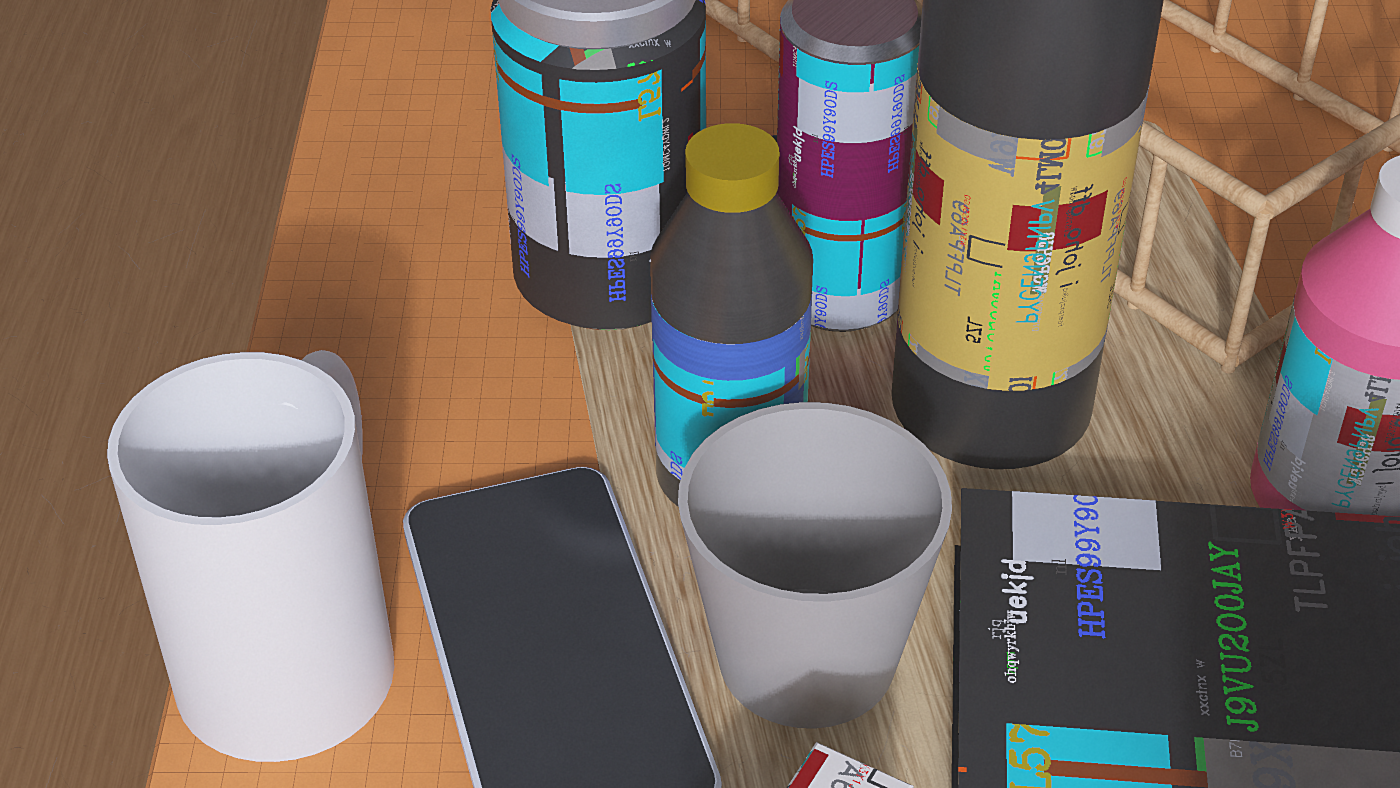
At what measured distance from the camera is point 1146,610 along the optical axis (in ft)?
2.249

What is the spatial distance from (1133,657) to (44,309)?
143.4cm

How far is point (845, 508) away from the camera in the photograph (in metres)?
0.705

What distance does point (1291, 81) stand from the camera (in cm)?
93.4

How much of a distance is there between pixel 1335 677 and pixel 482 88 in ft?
1.540

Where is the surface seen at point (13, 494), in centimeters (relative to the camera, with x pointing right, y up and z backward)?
(-56.3, -8.2, -173.2)

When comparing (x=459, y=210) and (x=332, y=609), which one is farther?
(x=459, y=210)

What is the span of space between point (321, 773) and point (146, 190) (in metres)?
1.438

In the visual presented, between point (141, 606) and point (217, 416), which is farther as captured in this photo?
point (141, 606)

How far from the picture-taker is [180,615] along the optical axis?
63.8 cm

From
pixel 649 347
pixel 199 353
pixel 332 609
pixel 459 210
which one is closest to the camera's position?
pixel 332 609

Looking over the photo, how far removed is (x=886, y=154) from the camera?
2.517ft

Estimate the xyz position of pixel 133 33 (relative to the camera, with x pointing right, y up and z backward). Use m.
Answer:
(-0.593, 0.378, -2.212)

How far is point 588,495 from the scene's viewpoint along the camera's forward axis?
75.4cm

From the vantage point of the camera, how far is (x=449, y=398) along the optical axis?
2.636 ft

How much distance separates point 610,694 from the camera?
68.9 cm

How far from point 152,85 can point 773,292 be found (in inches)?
62.73
